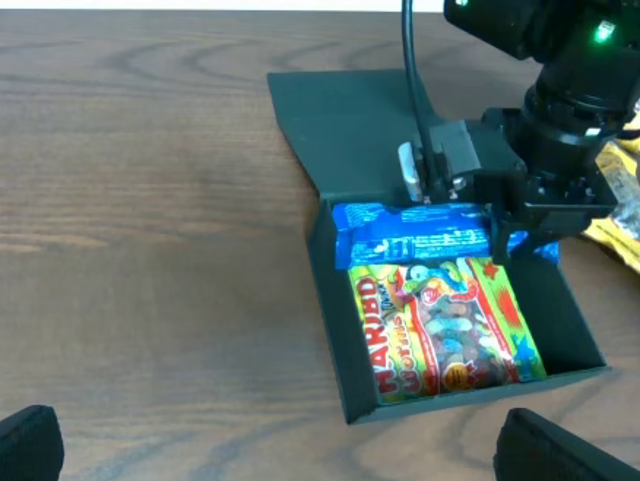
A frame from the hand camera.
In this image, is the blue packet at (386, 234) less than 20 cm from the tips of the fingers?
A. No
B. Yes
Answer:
A
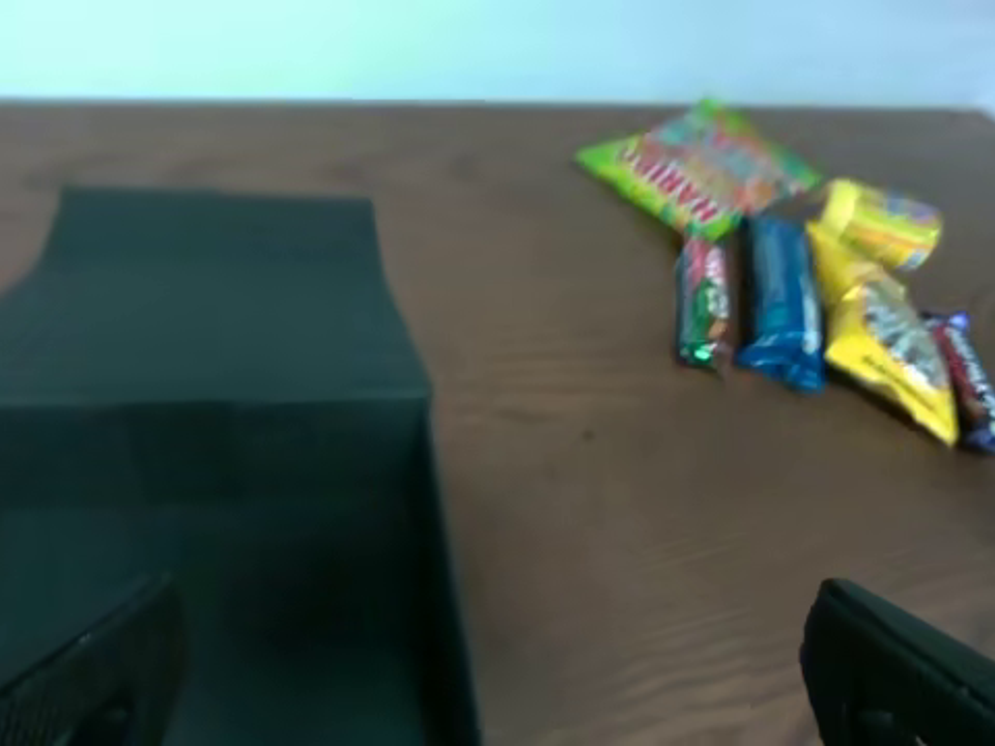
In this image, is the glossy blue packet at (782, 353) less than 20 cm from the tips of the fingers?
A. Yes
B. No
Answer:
B
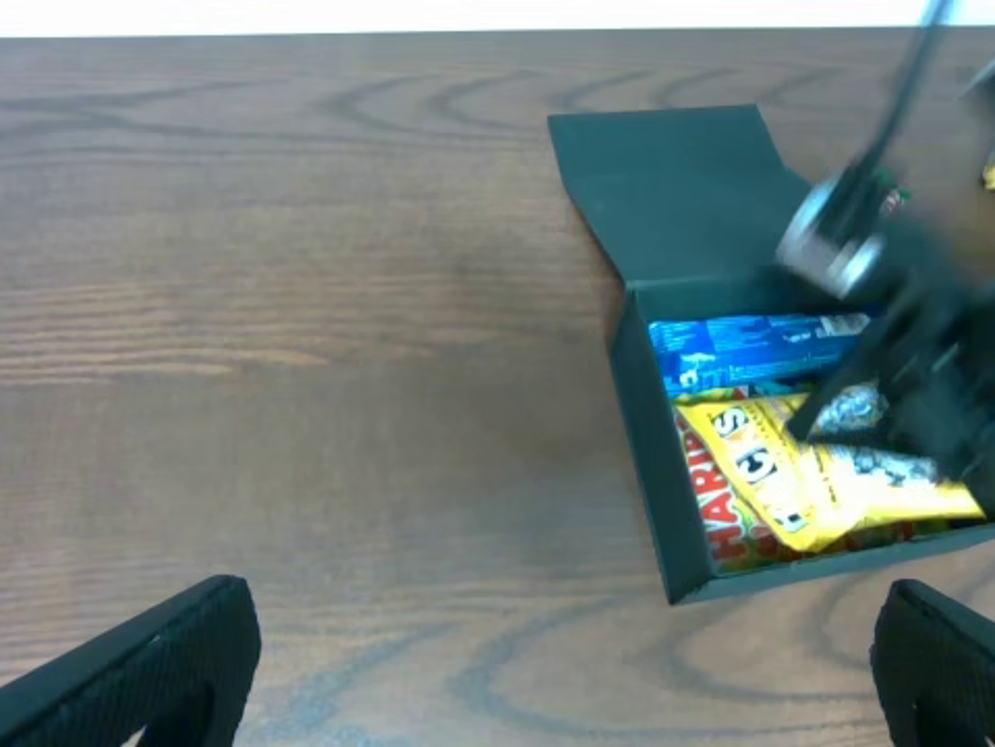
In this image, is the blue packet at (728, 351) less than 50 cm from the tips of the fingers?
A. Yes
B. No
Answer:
A
